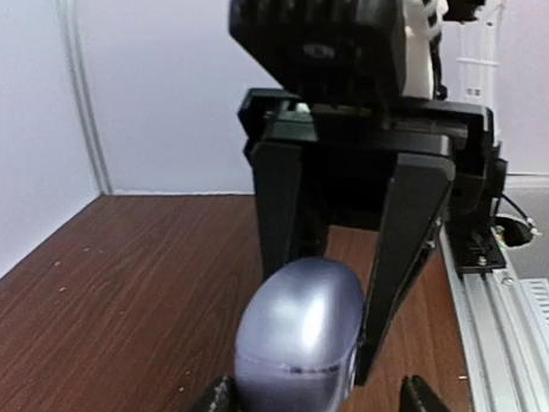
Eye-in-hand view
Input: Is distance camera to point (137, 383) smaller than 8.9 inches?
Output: No.
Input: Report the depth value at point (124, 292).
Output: 522 millimeters.
